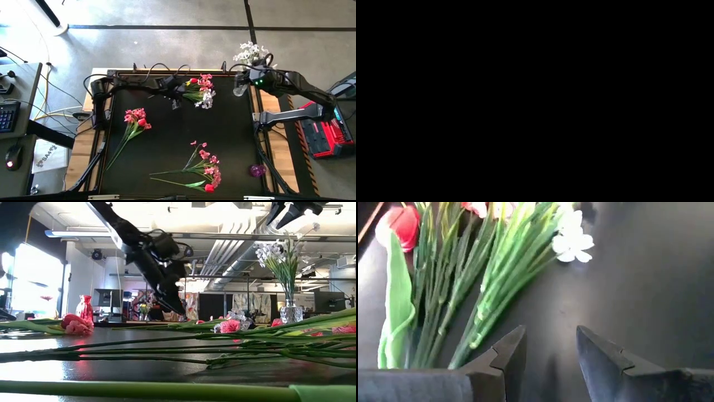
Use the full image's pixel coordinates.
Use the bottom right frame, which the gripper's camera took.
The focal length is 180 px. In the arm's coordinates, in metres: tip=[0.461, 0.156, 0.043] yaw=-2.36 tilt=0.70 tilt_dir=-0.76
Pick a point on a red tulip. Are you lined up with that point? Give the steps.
Red tulip: pixel (400, 225)
Where the gripper would land, going straight down: (550, 344)
Offset right in the image ≈ -0.130 m
Offset up in the image ≈ 0.098 m
Image right, in the arm's axes = (cos(yaw), sin(yaw)) = (cos(-2.36), sin(-2.36)) = (-0.710, -0.704)
Image up, in the arm's axes = (-sin(yaw), cos(yaw)) = (0.704, -0.710)
Move = offset right * image right + offset up * image up = -0.130 * (-0.710, -0.704) + 0.098 * (0.704, -0.710) = (0.161, 0.022) m
New position = tip + move = (0.461, 0.156) + (0.161, 0.022) = (0.622, 0.178) m
Length of the move = sqrt(0.161^2 + 0.022^2) = 0.162 m
Lined up (within 0.02 m)? 0.162 >= 0.02, so no
